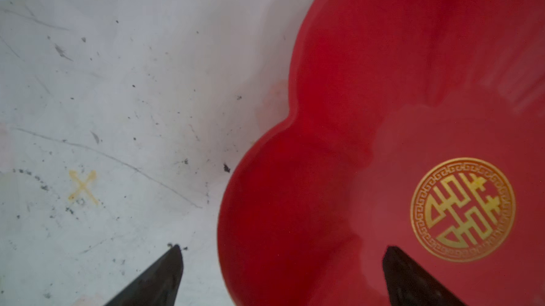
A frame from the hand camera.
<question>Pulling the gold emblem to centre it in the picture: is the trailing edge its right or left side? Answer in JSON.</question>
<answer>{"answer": "right"}</answer>
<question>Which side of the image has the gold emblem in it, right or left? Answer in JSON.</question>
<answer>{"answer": "right"}</answer>
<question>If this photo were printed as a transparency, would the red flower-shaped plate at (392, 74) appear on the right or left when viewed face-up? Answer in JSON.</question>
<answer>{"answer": "right"}</answer>
